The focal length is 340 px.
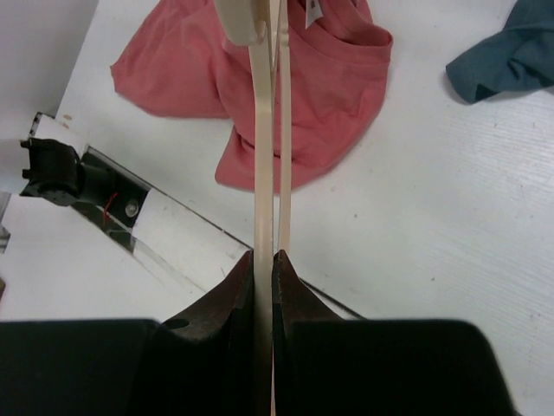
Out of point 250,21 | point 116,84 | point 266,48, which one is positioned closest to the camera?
point 250,21

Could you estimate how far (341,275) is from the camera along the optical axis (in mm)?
402

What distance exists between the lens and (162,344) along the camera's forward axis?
0.034 metres

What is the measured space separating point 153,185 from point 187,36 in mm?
233

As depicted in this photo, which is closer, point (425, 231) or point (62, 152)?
point (425, 231)

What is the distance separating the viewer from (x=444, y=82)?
1.216ft

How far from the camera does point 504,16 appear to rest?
351mm

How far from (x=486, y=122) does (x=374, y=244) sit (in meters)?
0.171

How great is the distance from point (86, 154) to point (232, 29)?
2.181ft

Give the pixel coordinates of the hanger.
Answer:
[261,130]

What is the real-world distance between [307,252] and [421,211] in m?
0.140

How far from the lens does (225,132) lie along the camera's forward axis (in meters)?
0.502

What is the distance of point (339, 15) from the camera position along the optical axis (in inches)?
14.39

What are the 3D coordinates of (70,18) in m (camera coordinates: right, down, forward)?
(-0.444, -0.409, 0.722)

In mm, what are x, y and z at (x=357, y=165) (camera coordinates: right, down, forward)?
(94, -54, 406)

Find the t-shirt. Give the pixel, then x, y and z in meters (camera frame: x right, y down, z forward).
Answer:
(329, 79), at (0.054, -0.140, 0.365)

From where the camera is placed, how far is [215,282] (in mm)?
482

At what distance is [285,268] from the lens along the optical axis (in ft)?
0.381

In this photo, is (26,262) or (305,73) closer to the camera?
(305,73)
